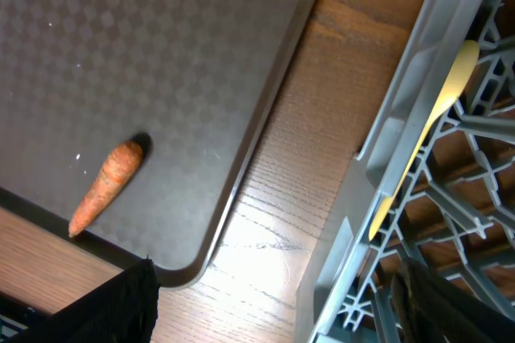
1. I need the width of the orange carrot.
approx. 0.023m
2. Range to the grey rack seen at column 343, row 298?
approx. 0.181m
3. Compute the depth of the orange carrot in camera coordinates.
approx. 0.271m
